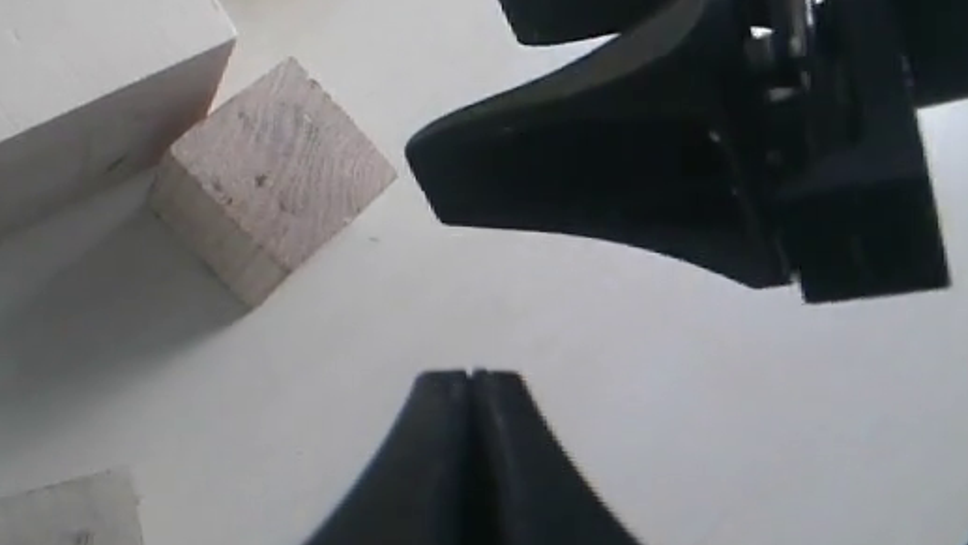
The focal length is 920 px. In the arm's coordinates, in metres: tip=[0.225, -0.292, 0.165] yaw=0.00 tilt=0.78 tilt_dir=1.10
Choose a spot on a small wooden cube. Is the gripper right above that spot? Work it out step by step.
Small wooden cube: at (278, 169)
Where the gripper would land: (222, 474)
Gap right in the image ≈ 0.000 m
Gap up in the image ≈ 0.083 m
Image right, in the arm's axes = (cos(yaw), sin(yaw)) = (cos(0.00), sin(0.00)) = (1.000, 0.000)
Image up, in the arm's axes = (-sin(yaw), cos(yaw)) = (0.000, 1.000)
Move = gap right × image right + gap up × image up = 0.000 × (1.000, 0.000) + 0.083 × (0.000, 1.000) = (0.000, 0.083) m
Goal = tip + move = (0.225, -0.292) + (0.000, 0.083) = (0.225, -0.209) m
Distance to move = √(0.000² + 0.083²) = 0.083 m
Lined up (within 0.02 m)? 0.083 ≥ 0.02, so no
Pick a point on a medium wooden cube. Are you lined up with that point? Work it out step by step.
Medium wooden cube: at (53, 38)
Where the gripper would land: (222, 474)
Gap right in the image ≈ -0.061 m
Gap up in the image ≈ 0.097 m
Image right, in the arm's axes = (cos(yaw), sin(yaw)) = (cos(0.00), sin(0.00)) = (1.000, 0.000)
Image up, in the arm's axes = (-sin(yaw), cos(yaw)) = (0.000, 1.000)
Move = gap right × image right + gap up × image up = -0.061 × (1.000, 0.000) + 0.097 × (0.000, 1.000) = (-0.061, 0.097) m
Goal = tip + move = (0.225, -0.292) + (-0.061, 0.097) = (0.164, -0.195) m
Distance to move = √((-0.061)² + 0.097²) = 0.115 m
Lined up (within 0.02 m)? 0.115 ≥ 0.02, so no
